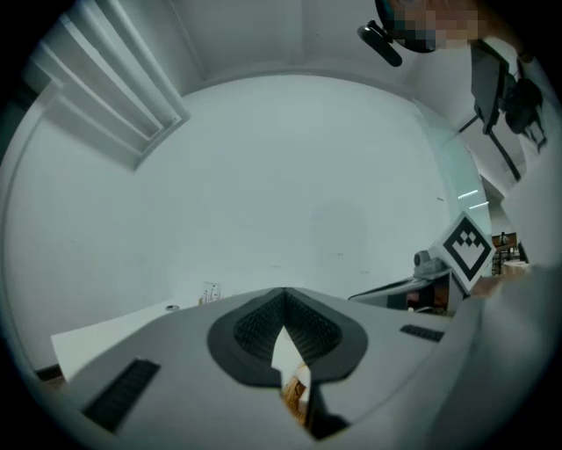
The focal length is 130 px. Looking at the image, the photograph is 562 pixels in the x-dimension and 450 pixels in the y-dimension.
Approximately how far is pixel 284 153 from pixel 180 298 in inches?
35.63

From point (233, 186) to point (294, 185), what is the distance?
295 millimetres

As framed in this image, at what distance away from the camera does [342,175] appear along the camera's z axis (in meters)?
0.577

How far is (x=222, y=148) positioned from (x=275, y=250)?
2.096ft

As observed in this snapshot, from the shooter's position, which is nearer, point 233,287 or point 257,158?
point 233,287

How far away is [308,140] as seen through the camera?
0.627 meters

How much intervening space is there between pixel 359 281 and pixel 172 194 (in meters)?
1.060

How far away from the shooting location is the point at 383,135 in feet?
1.994

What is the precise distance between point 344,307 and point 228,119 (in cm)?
105.2

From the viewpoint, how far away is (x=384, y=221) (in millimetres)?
524

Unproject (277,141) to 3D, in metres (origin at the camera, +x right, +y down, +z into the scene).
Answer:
(-0.025, -0.442, 0.640)

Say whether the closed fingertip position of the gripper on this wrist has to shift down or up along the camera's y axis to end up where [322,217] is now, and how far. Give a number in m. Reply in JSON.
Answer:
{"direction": "up", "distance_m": 0.080}

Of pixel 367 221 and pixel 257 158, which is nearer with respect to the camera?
pixel 367 221

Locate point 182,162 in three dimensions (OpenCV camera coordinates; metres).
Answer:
(-0.628, -0.390, 0.676)

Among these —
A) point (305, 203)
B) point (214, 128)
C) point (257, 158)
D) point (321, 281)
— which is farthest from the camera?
point (214, 128)

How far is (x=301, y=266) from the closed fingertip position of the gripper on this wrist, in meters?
0.434

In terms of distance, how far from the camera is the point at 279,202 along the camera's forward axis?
1.887ft

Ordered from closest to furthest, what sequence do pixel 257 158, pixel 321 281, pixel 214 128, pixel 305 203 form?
pixel 321 281
pixel 305 203
pixel 257 158
pixel 214 128

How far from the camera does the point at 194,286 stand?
0.529 metres

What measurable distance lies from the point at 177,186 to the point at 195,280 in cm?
53.5

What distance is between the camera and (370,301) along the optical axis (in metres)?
0.121

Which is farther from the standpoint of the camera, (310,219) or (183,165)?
(183,165)

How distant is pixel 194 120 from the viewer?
0.751m

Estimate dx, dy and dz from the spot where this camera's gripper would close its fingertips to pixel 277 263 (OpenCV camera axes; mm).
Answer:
(-28, 109, 420)

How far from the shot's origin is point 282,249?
21.20 inches

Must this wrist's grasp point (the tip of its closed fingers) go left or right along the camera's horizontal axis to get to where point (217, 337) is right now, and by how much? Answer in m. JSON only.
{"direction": "left", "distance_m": 0.034}

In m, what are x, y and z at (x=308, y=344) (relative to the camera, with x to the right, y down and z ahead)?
(0.017, 0.077, 0.066)
